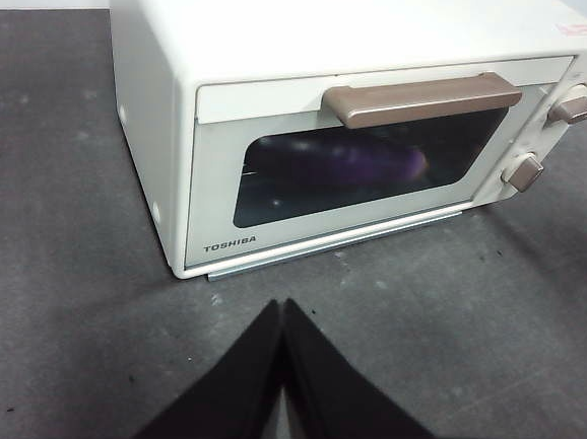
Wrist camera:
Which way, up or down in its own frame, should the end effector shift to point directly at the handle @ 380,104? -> You'd move up.
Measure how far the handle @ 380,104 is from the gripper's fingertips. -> Looks like 0.168 m.
